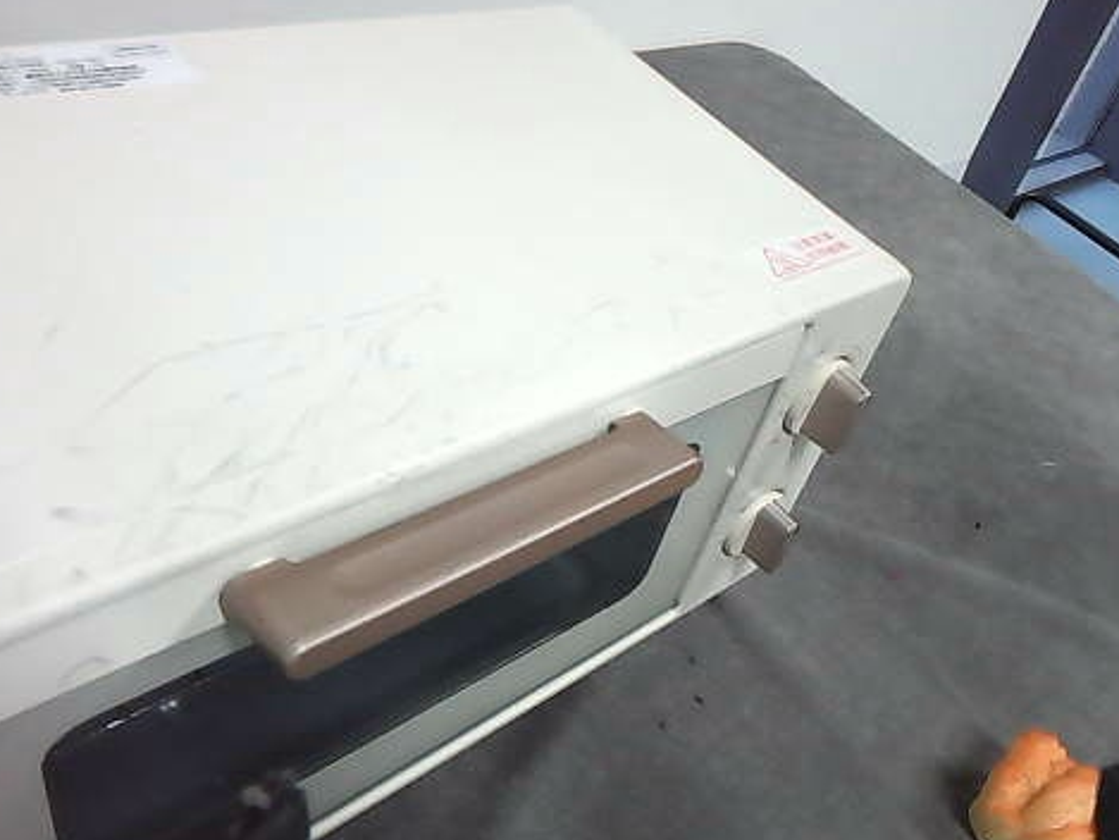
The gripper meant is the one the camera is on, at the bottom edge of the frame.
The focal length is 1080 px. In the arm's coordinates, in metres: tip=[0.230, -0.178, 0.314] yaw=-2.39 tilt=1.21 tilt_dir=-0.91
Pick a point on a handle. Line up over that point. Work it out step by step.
Handle: pixel (461, 545)
Going straight down, the gripper lands: below the picture
Error right in the picture ≈ -0.041 m
Error up in the picture ≈ 0.130 m
Picture right, in the arm's axes = (cos(yaw), sin(yaw)) = (cos(-2.39), sin(-2.39)) = (-0.731, -0.683)
Picture up, in the arm's axes = (-sin(yaw), cos(yaw)) = (0.683, -0.731)
Move = error right × picture right + error up × picture up = -0.041 × (-0.731, -0.683) + 0.130 × (0.683, -0.731) = (0.119, -0.067) m
New position = tip + move = (0.230, -0.178) + (0.119, -0.067) = (0.349, -0.245) m
Length of the move = √(0.119² + (-0.067)²) = 0.137 m
Lined up before the move (within 0.02 m)? 0.137 ≥ 0.02, so no
